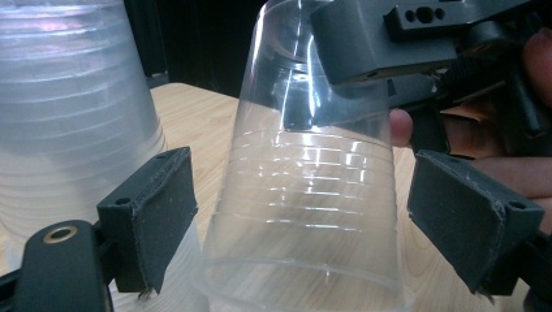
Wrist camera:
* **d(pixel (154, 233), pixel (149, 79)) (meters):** 2.43
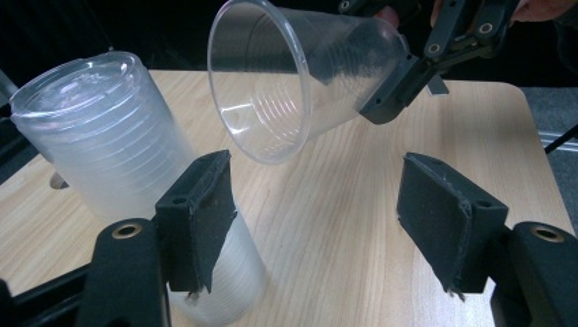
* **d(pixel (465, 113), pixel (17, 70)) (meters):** 2.25
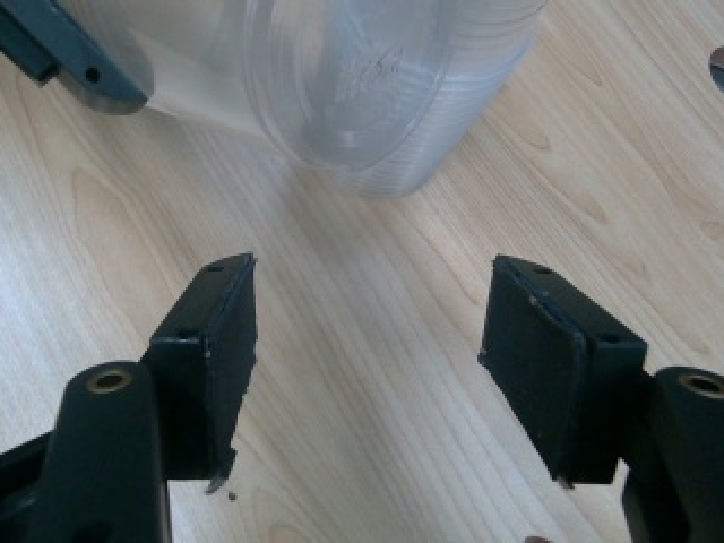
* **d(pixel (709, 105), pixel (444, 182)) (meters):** 0.20
